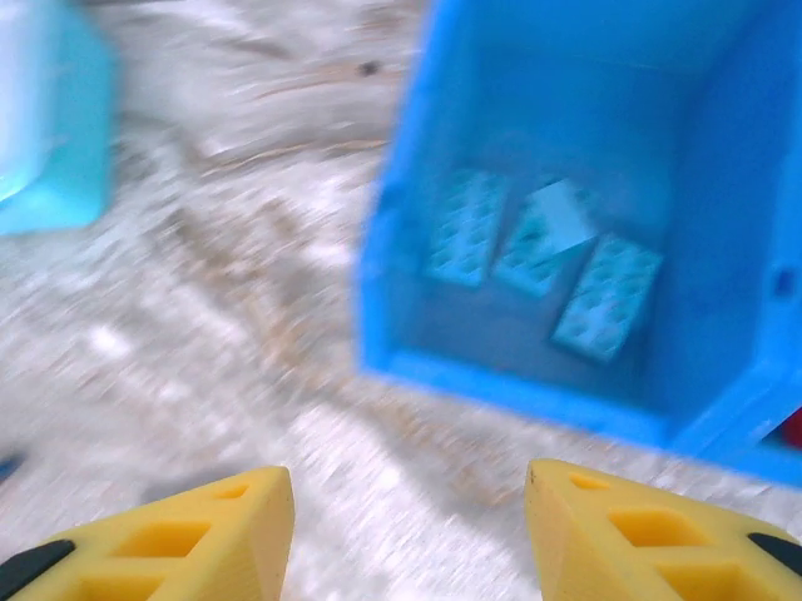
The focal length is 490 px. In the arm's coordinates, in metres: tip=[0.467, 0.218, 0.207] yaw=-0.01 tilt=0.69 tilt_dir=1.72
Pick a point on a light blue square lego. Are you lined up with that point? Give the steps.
Light blue square lego: pixel (610, 293)
Where the gripper would land if it went straight down: (451, 441)
Error right in the image ≈ 0.087 m
Error up in the image ≈ 0.075 m
Image right, in the arm's axes = (cos(yaw), sin(yaw)) = (cos(-0.01), sin(-0.01)) = (1.000, -0.010)
Image up, in the arm's axes = (-sin(yaw), cos(yaw)) = (0.010, 1.000)
Move = error right · image right + error up · image up = 0.087 · (1.000, -0.010) + 0.075 · (0.010, 1.000) = (0.088, 0.074) m
New position = tip + move = (0.467, 0.218) + (0.088, 0.074) = (0.555, 0.292) m
Distance to move = √(0.088² + 0.074²) = 0.115 m
Lined up (within 0.02 m)? 0.115 ≥ 0.02, so no
